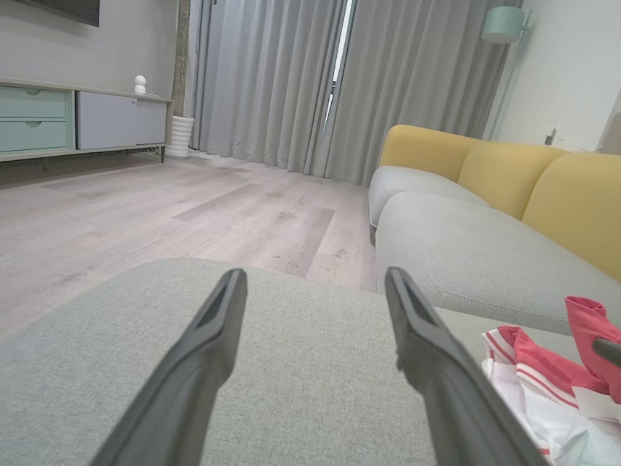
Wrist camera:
The estimated depth of the spot at pixel 511,158 from the camera is 1.8 m.
The actual distance between the spot at pixel 461,444 and the spot at pixel 119,98 is close to 2.6 m.
The spot at pixel 324,21 sits deeper in the scene than the spot at pixel 235,397, by 3.2 m.
